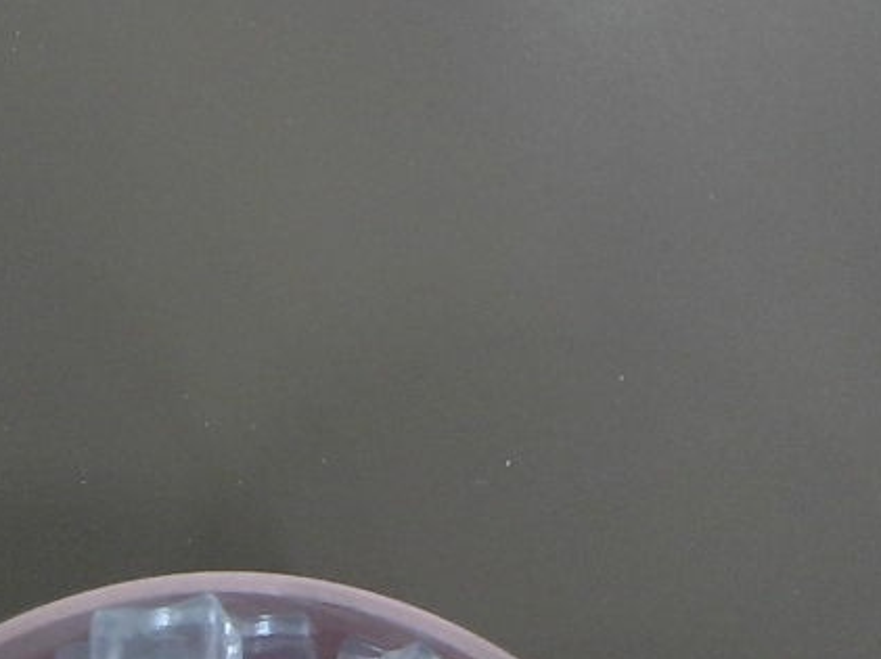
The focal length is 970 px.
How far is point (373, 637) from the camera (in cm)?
19.0
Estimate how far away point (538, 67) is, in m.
0.322
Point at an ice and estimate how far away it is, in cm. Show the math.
Location: (153, 653)
Endpoints: (91, 647), (239, 647)
Size in the image = 239 - 91 = 148 px
Physical size ≈ 2.8 cm
Depth = focal length · physical size / size in the image = 970 · 2.8 / 148 = 18.4 cm
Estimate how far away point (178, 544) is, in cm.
27.3
